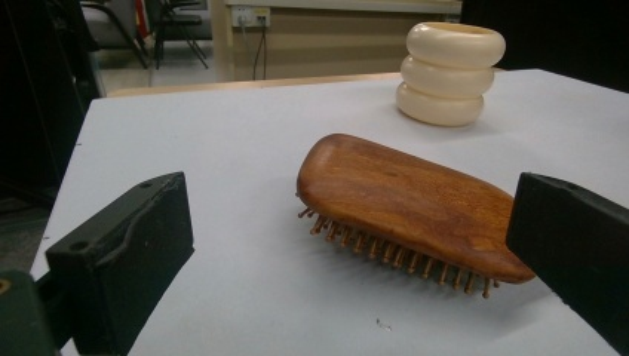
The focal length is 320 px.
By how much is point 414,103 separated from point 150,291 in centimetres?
35.3

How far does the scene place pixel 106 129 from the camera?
0.308m

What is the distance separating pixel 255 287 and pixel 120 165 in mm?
167

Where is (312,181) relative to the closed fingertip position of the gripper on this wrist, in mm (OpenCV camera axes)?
(-11, 0, 51)

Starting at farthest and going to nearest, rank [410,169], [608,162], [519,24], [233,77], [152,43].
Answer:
[152,43] > [233,77] > [519,24] > [608,162] > [410,169]

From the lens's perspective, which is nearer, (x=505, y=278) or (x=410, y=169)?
(x=505, y=278)

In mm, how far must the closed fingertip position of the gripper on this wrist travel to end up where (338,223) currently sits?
53

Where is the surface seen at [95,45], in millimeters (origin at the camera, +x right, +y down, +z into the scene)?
(-847, -515, 1236)

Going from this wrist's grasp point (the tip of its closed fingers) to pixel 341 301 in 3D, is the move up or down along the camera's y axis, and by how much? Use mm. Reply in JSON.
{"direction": "down", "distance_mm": 60}

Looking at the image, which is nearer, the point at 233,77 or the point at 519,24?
the point at 519,24

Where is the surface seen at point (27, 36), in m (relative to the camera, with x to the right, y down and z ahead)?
(-0.910, -0.450, 1.016)

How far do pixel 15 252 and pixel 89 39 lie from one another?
80.4 centimetres

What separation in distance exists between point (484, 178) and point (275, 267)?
0.661ft

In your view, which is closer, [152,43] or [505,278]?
[505,278]

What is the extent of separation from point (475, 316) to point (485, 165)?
17.9 centimetres

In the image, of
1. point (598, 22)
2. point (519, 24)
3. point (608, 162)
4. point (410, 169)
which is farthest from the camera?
point (519, 24)

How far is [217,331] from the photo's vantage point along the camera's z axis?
0.143 m

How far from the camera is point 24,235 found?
1.134 metres

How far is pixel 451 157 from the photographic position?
307 mm

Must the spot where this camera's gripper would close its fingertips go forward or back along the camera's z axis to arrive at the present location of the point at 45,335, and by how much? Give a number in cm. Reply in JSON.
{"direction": "back", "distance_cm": 6.8}

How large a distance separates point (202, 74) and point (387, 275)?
301.4cm

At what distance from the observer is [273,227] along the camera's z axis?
0.672ft

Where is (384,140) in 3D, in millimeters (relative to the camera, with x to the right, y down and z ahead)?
(72, -39, 328)

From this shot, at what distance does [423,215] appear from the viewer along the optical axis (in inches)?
6.18

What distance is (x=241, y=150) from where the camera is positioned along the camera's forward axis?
0.289 metres

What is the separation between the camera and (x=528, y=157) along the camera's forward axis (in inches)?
12.56

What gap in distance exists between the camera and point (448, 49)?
0.323 metres
